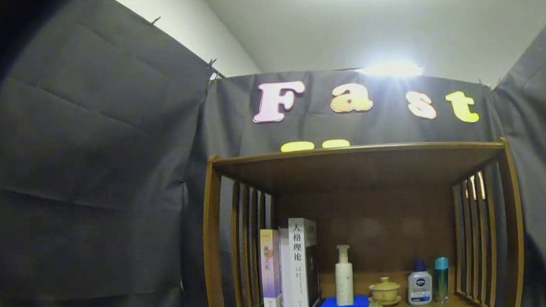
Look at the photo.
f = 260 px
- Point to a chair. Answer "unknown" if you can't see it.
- unknown
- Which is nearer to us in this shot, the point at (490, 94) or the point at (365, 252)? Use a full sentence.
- Between the point at (365, 252) and the point at (490, 94), the nearer to the camera turns out to be the point at (365, 252).
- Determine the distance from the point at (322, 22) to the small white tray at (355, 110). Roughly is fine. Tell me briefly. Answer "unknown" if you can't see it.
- unknown
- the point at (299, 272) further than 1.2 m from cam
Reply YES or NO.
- NO
